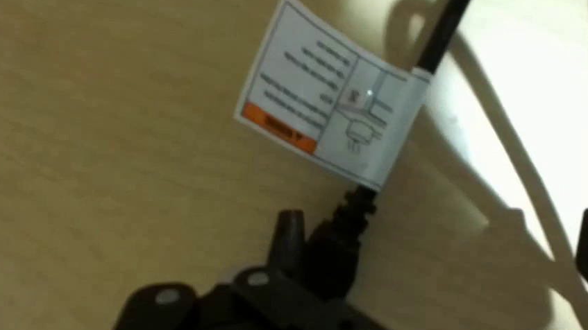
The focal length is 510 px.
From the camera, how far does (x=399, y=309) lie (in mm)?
186

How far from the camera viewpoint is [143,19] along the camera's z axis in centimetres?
19.5

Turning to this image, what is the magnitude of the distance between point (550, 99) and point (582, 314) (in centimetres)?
8.3

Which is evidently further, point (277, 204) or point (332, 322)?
point (277, 204)

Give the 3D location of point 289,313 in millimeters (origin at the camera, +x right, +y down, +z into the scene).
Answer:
(-1, 29, 97)

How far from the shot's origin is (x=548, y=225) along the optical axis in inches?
7.22

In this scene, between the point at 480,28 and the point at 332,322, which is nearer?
the point at 332,322

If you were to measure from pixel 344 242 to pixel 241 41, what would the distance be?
0.083 m

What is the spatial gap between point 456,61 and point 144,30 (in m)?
0.116

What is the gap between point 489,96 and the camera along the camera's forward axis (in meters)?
0.187

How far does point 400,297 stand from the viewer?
0.609ft

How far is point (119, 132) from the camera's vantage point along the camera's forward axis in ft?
0.635

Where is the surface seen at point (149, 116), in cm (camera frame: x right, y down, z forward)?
(-5.2, -1.8, 19.3)

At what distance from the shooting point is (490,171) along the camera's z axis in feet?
0.608

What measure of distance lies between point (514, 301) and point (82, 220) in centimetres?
16.2

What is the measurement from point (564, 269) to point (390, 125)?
3.40 inches

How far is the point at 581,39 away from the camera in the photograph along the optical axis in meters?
0.188

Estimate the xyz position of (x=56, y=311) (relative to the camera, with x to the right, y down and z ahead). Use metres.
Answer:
(-0.085, 0.053, 0.193)

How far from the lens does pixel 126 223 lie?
0.631 ft

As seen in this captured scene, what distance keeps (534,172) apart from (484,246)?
34mm

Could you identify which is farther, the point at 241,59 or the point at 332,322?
the point at 241,59
